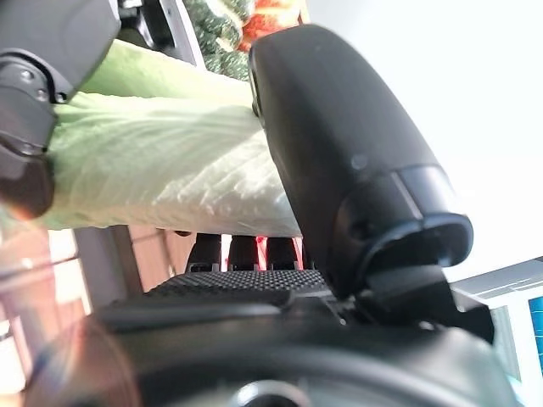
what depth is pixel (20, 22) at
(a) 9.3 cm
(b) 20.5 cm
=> a
